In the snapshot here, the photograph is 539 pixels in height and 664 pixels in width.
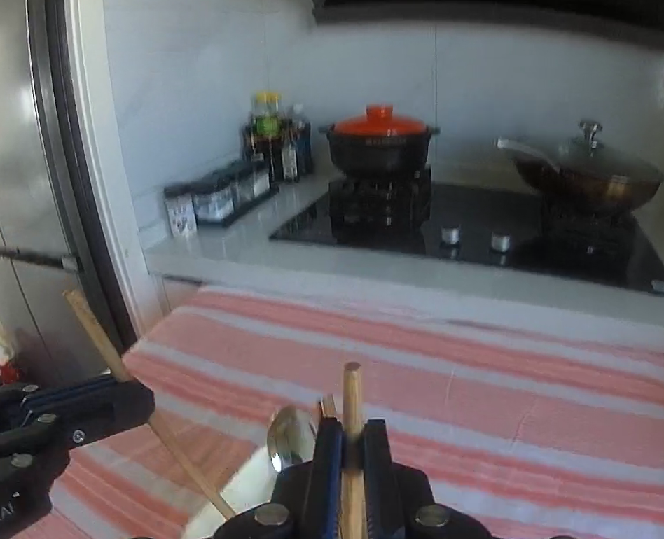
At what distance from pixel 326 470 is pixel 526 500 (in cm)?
36.3

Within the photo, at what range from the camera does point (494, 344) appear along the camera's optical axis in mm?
570

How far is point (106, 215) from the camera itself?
734 mm

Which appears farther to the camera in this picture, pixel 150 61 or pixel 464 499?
pixel 150 61

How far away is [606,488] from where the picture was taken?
33.4 cm

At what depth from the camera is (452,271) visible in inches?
25.84

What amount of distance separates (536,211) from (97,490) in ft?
3.093

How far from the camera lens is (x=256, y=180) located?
101.2 centimetres

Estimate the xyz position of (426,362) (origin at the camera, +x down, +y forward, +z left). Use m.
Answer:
(0.122, 0.549, -0.124)

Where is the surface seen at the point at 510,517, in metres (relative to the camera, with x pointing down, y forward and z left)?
(0.231, 0.331, -0.169)

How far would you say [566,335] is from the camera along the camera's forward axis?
55.5cm

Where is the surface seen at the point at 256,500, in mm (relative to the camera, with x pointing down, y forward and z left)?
(161, 267, 55)

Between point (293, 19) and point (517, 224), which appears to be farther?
point (293, 19)

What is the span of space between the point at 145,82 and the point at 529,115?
884 mm

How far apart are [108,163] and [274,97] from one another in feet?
1.773

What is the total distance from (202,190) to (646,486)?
0.892 meters

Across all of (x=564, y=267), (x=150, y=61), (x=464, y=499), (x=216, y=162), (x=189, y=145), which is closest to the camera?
(x=464, y=499)

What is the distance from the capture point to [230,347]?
605mm

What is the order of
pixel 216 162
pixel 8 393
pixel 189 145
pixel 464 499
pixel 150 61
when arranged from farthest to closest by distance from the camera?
pixel 216 162
pixel 189 145
pixel 150 61
pixel 464 499
pixel 8 393

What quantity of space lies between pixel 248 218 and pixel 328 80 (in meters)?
0.478

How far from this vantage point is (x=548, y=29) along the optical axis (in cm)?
83.3

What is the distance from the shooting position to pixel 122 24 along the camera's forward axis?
2.155 feet

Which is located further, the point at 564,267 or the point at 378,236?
the point at 378,236
